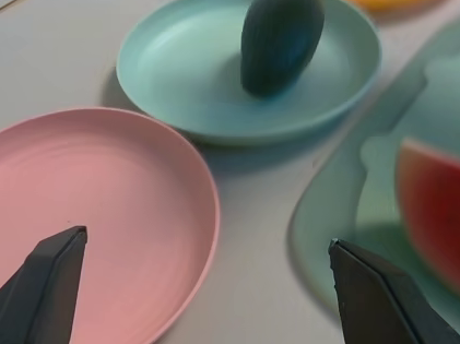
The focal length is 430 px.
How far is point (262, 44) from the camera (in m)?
0.275
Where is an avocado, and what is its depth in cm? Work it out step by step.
Pixel: (281, 39)
Edges: (242, 32), (315, 50)
Apparent span = √((315 - 242)² + (50 - 32)²) = 75 px
True span ≈ 4.9 cm
Depth = focal length × true span / apparent span = 430 × 4.9 / 75 = 28.1 cm
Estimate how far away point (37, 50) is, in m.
0.385
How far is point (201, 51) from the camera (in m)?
0.331
